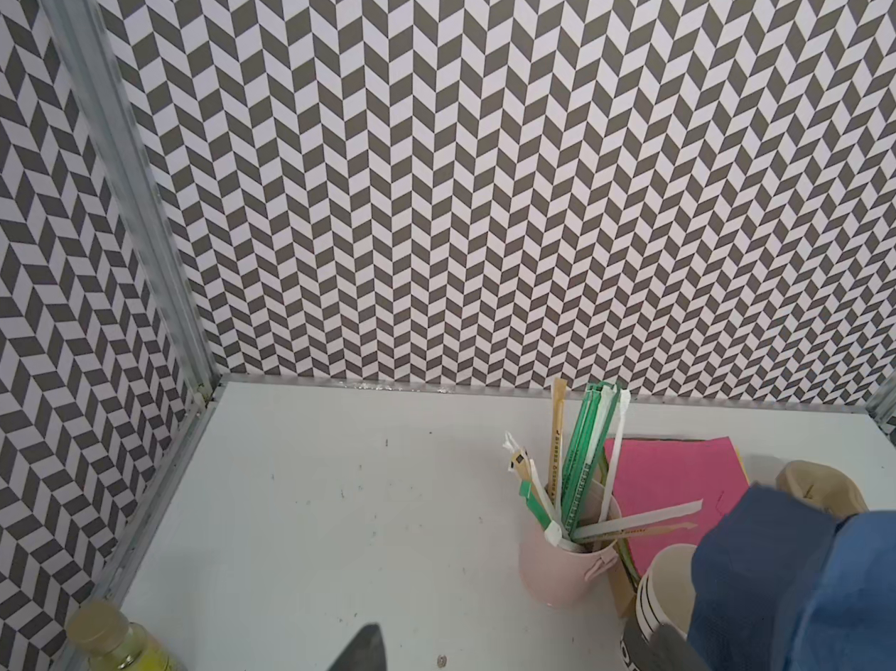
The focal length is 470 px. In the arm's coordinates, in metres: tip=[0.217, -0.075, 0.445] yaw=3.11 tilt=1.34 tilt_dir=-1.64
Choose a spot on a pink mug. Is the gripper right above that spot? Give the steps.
Pink mug: at (557, 572)
Going straight down, the gripper lands: below the image
Offset right in the image ≈ 0.126 m
Offset up in the image ≈ 0.211 m
Image right, in the arm's axes = (cos(yaw), sin(yaw)) = (cos(3.11), sin(3.11)) = (-1.000, 0.032)
Image up, in the arm's axes = (-sin(yaw), cos(yaw)) = (-0.032, -1.000)
Move = offset right · image right + offset up · image up = 0.126 · (-1.000, 0.032) + 0.211 · (-0.032, -1.000) = (-0.133, -0.207) m
New position = tip + move = (0.217, -0.075) + (-0.133, -0.207) = (0.084, -0.282) m
Distance to move = √((-0.133)² + (-0.207)²) = 0.246 m
Lined up (within 0.02 m)? 0.246 ≥ 0.02, so no
